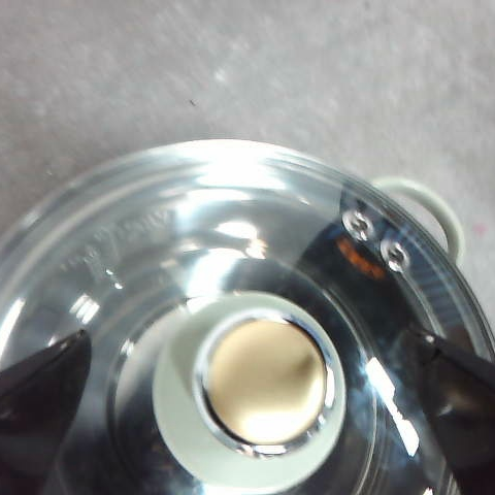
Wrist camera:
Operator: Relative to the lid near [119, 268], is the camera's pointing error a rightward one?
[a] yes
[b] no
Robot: [a] yes
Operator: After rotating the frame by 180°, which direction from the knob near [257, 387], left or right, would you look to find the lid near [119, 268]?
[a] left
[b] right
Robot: [b] right
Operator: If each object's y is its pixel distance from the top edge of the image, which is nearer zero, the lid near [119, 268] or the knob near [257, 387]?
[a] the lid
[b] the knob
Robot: [a] the lid
